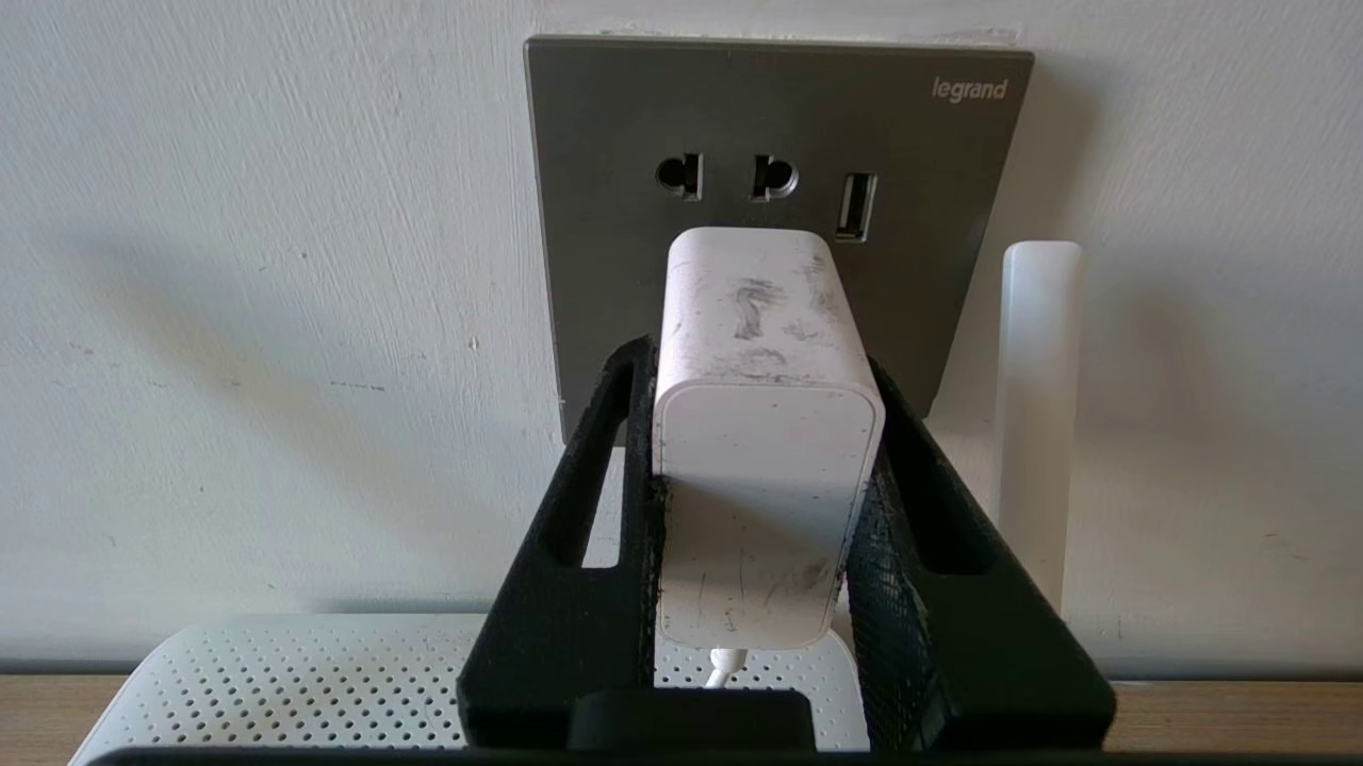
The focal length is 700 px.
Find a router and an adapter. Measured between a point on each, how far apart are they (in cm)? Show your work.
Router: at (319, 680), depth ≈ 19.3 cm
Adapter: at (761, 425), depth ≈ 9.4 cm
Difference in the image plane ≈ 13.5 cm
Depth difference = 19.3 - 9.4 = 9.9 cm
Straight-line distance = sqrt(difference in the image plane^2 + depth difference^2) = sqrt(13.5^2 + 9.9^2) = 16.7 cm
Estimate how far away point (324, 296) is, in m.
0.158
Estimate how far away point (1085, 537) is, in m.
0.207
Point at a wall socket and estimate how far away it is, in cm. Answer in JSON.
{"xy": [777, 117], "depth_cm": 12.7}
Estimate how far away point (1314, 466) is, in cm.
19.1
